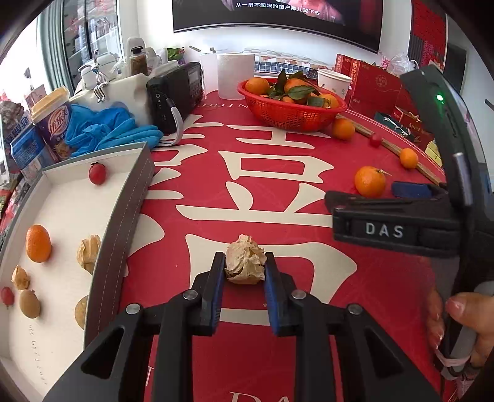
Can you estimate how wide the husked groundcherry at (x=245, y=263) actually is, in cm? 2.3 centimetres
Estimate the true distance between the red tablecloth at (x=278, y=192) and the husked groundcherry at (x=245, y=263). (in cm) 8.8 centimetres
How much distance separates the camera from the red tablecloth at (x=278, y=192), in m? 0.170 metres
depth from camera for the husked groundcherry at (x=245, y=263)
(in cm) 10.2 centimetres
